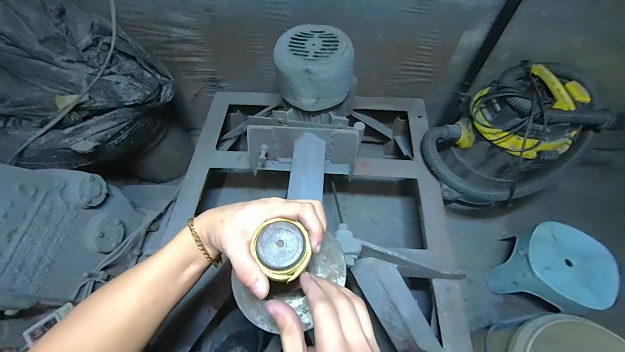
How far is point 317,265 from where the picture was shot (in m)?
0.34

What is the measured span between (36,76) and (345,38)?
720 mm

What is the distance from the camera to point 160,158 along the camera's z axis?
0.93m

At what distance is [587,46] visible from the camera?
0.73 meters

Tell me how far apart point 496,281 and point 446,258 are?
0.33 meters

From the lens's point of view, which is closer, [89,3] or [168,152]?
[89,3]

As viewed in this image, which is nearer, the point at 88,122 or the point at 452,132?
the point at 88,122

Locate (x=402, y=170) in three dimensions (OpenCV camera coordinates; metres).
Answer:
(0.262, -0.017, 0.769)

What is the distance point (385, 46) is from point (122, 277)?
0.80m

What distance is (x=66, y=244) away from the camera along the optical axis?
54.8 cm

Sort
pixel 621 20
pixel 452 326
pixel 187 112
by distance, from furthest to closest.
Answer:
pixel 187 112, pixel 621 20, pixel 452 326

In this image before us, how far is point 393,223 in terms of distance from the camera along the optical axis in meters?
0.95

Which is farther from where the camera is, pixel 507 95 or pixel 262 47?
pixel 262 47

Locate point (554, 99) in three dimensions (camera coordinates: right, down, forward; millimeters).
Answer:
(602, -190, 657)

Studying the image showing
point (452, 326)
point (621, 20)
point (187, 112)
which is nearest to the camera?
point (452, 326)

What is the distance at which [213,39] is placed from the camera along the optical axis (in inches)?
31.54

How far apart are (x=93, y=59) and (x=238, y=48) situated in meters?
0.38

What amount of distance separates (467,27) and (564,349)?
0.89m

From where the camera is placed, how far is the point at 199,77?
2.980ft

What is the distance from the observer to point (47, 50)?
670 mm

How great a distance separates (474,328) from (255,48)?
107.3cm

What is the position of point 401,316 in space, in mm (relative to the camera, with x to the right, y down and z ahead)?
(167, 264, 499)

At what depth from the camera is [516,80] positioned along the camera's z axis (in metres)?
0.70
